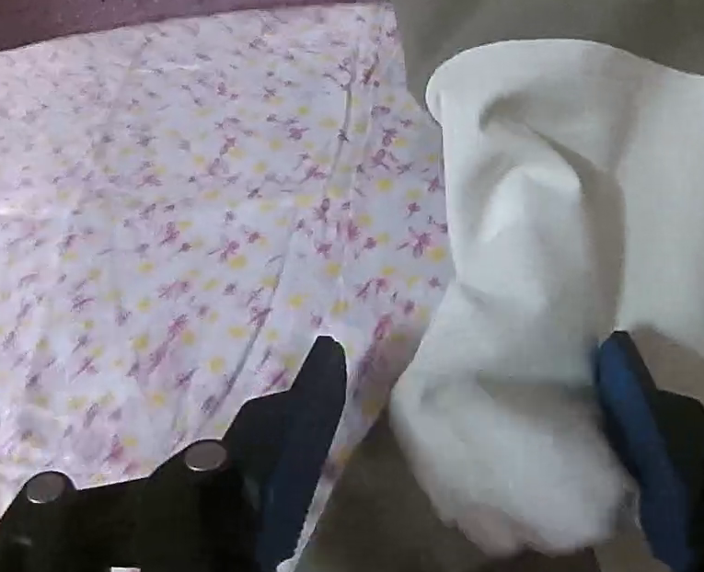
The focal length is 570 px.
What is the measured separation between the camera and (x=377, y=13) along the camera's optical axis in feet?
0.68

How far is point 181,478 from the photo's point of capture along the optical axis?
0.08m

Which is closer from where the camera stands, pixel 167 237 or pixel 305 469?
pixel 305 469

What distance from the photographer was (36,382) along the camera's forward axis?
0.483ft

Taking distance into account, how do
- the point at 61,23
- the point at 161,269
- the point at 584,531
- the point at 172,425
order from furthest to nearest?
the point at 61,23 → the point at 161,269 → the point at 172,425 → the point at 584,531

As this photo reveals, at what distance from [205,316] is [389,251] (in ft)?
0.17

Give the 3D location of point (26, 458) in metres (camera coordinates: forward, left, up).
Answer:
(0.136, 0.093, -0.050)

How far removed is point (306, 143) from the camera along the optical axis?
17.8 cm

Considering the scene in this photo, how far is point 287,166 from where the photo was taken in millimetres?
174

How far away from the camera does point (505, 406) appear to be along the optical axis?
9.8cm

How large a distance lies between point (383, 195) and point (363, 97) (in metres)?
0.04

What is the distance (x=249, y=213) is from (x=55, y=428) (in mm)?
86

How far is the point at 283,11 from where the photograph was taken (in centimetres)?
22.0

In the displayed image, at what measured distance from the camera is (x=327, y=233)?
160 millimetres

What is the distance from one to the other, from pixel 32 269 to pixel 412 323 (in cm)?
12.5

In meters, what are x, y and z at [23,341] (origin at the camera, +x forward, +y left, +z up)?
(0.154, 0.102, -0.020)

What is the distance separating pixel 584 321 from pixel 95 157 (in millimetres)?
170

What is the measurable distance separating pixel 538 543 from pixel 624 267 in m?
0.06

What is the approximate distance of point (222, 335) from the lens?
0.15m

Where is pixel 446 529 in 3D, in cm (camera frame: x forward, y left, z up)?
(10.3, -1.6, -4.8)

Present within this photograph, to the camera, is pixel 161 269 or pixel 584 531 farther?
pixel 161 269

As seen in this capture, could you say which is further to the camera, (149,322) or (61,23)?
(61,23)

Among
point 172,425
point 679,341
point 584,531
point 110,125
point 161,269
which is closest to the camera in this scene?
point 584,531
